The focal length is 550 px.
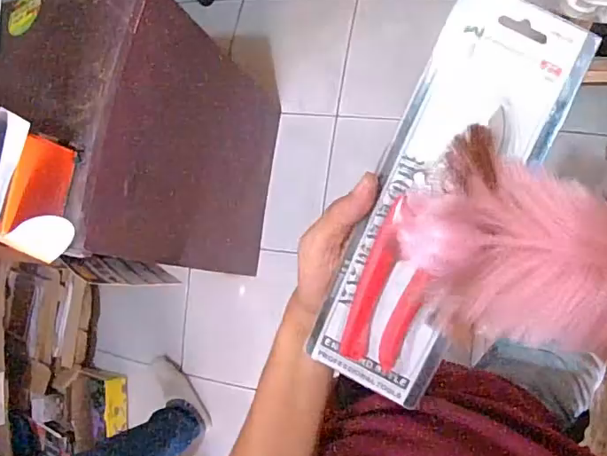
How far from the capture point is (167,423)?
1.44 meters

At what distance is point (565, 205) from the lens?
0.26m

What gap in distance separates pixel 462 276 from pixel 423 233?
0.03 m

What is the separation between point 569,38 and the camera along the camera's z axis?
0.846ft

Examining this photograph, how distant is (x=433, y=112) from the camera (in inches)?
11.32

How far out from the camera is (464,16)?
273 millimetres

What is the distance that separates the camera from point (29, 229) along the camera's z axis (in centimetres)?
81.6

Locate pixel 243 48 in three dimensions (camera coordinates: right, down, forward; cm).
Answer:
(-22.2, -58.5, 174.7)

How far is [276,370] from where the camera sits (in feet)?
1.23

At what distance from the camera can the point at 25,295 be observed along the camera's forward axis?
1.64m

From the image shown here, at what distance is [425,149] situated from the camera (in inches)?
11.50

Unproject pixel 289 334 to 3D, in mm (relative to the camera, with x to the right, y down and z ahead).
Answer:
(-12, 73, 373)

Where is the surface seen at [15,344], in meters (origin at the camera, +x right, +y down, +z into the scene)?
(-1.012, 0.386, 1.638)
